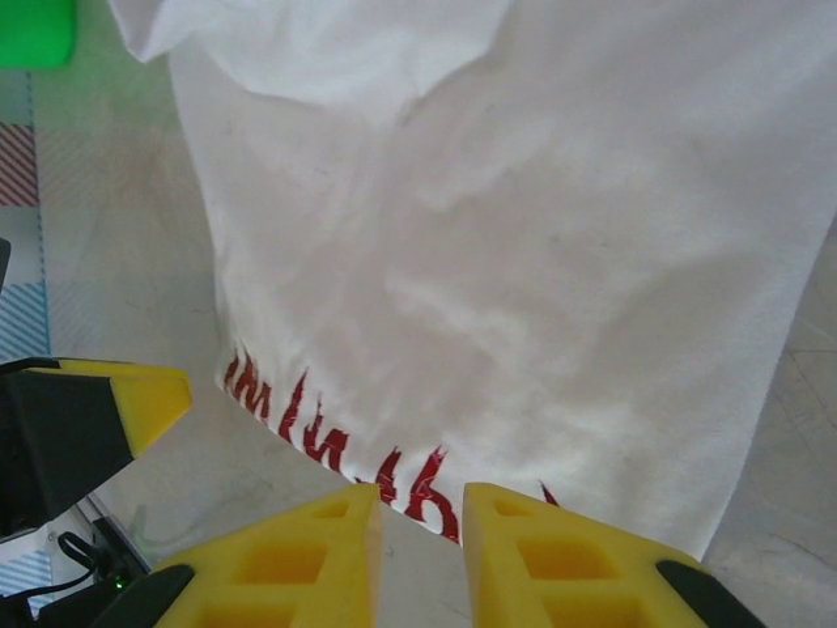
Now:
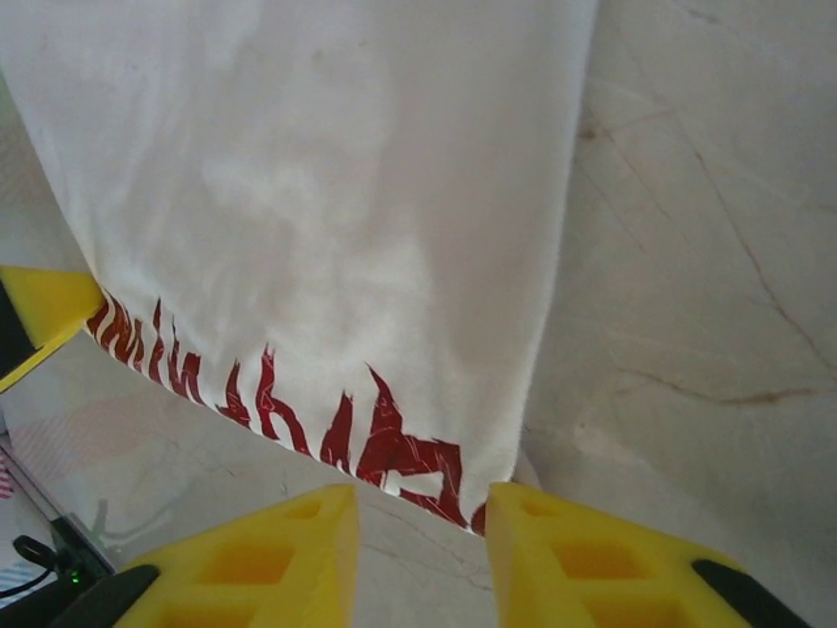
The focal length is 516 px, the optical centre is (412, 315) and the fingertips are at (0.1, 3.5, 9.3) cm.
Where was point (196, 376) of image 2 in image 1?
[341, 450]
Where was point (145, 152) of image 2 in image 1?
[321, 245]
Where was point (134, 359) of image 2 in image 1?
[260, 413]
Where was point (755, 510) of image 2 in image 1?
out of view
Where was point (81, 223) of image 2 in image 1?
[237, 285]
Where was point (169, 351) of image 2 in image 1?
[308, 421]
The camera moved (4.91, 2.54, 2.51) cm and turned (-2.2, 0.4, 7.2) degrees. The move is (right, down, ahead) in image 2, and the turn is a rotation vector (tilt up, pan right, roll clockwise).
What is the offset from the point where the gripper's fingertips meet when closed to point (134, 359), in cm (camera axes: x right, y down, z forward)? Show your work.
Same point in image 1: (260, 413)
Lens distortion: small
Without the rotation = (260, 413) rotated by (2.2, -0.4, -7.2) degrees = (269, 411)
Parallax in x = 269 - 134 = 135 px
Pixels from centre = 269 - 412 = -143 px
Depth = (focal length * move right - pixels from centre * move ahead) / parallax = (516 * 4.91 - (-143) * 2.51) / 135 = (2533.56 - (-358.93)) / 135 = 2892.49 / 135 = 21.4 cm
Right of the camera ≈ -11.7 cm
Down from the camera ≈ 1.8 cm
Offset = (right, down, depth) - fingertips = (-11.7, 1.8, 21.4) - (0.1, 3.5, 9.3) = (-11.8, -1.7, 12.1) cm
Would the fingertips close on that exact spot? no
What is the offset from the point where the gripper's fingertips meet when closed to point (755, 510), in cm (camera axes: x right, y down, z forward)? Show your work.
Same point in image 1: out of view, so can't triangulate
Depth ≈ 8.8 cm
Right of the camera = (x - centre x) * depth / focal length = (755 - 412) * 8.8 / 516 = 5.8 cm
Down from the camera = (y - centre y) * depth / focal length = (510 - 315) * 8.8 / 516 = 3.3 cm
Offset = (right, down, depth) - fingertips = (5.8, 3.3, 8.8) - (0.1, 3.5, 9.3) = (5.7, -0.2, -0.5) cm
Would the fingertips close on that exact spot? no
